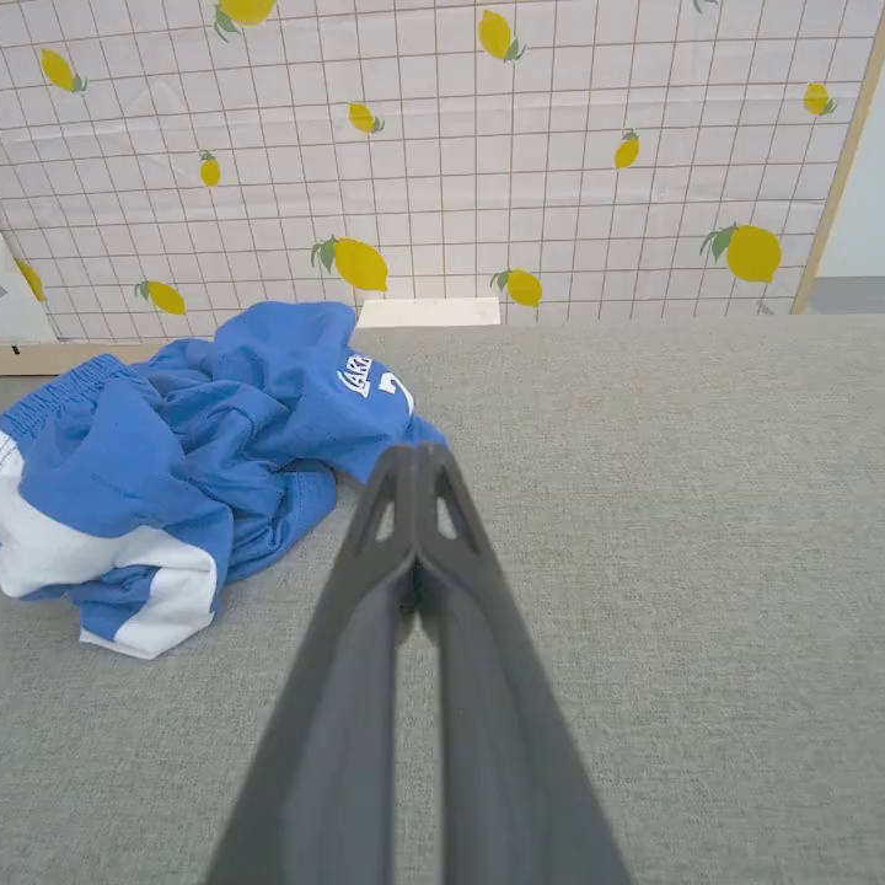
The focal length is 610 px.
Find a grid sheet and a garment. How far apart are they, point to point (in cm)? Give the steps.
Grid sheet: at (489, 182), depth ≈ 84.9 cm
Garment: at (151, 477), depth ≈ 23.8 cm
Offset in the image plane ≈ 42.6 cm
Depth offset = 84.9 - 23.8 = 61.1 cm
Distance = √(offset in the image plane² + depth offset²) = √(42.6² + 61.1²) = 74.5 cm
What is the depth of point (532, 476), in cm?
30.9
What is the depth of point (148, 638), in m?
0.25
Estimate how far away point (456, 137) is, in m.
0.82
